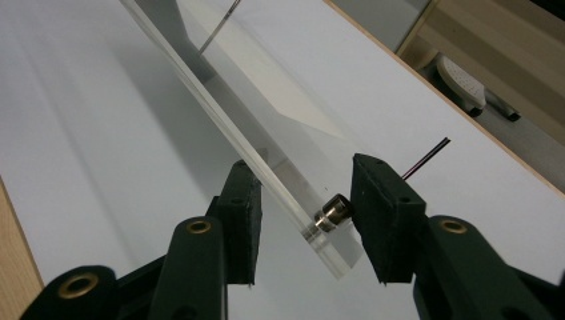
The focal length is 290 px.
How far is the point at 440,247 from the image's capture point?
0.062 metres

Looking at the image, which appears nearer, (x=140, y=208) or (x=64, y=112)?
(x=140, y=208)

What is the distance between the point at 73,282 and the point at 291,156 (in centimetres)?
23.0

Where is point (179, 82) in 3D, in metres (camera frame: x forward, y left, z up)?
(0.294, 0.105, 0.079)

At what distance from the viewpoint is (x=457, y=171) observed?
1.121ft

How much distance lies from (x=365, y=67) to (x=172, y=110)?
28.8 centimetres

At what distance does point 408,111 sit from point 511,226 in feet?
0.575

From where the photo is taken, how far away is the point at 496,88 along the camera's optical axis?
4.003ft

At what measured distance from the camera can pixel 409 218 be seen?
0.237 feet

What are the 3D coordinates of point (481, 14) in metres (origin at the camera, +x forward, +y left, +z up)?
(1.162, -0.807, 0.589)

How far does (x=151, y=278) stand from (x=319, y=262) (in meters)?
0.175

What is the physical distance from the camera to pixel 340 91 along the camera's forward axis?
36.9 centimetres

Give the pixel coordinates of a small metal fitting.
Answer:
(331, 212)

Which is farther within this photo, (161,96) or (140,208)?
(161,96)

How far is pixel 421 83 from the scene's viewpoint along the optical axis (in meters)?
0.447

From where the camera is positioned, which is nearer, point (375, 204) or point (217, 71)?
point (375, 204)

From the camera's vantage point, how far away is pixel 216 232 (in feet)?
0.220

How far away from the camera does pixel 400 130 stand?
357mm
